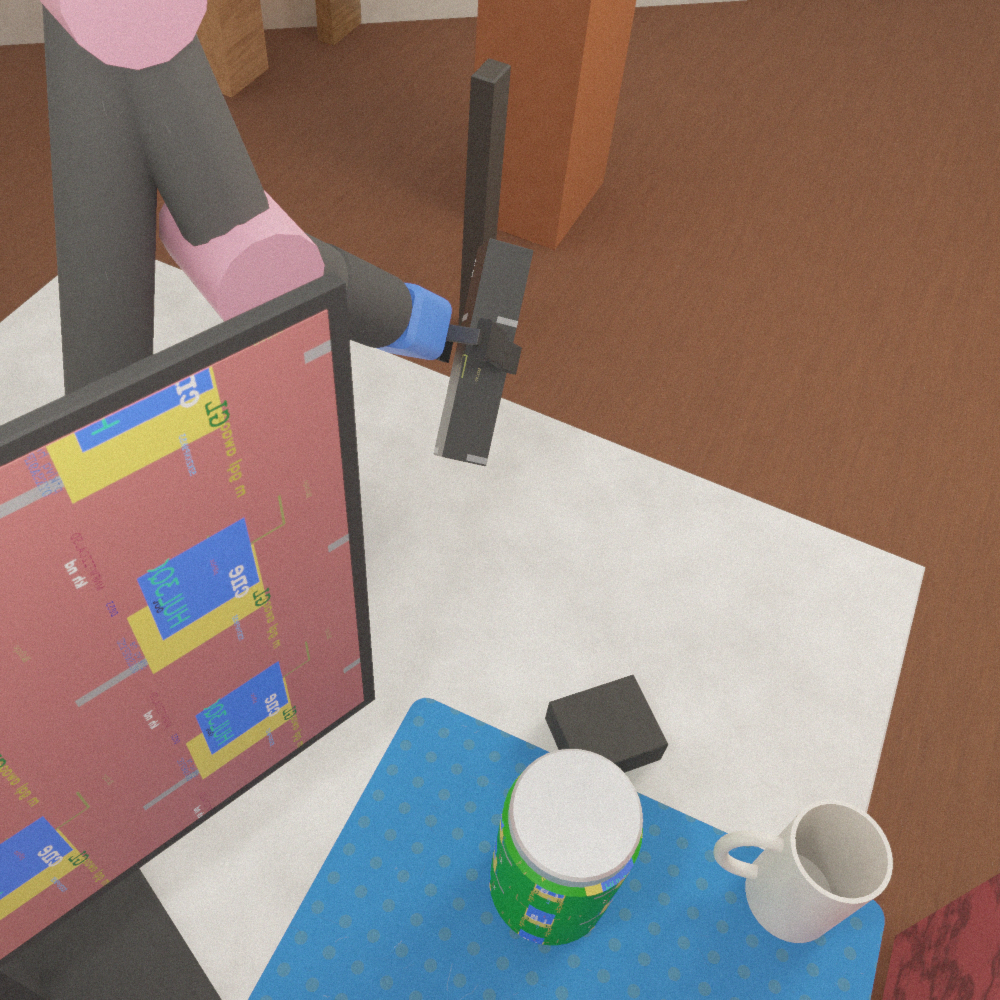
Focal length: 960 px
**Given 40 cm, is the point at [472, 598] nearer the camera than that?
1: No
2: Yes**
1

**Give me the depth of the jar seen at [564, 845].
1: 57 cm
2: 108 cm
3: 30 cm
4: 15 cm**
1

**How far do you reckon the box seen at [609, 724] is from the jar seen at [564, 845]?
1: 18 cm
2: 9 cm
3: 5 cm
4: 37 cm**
1

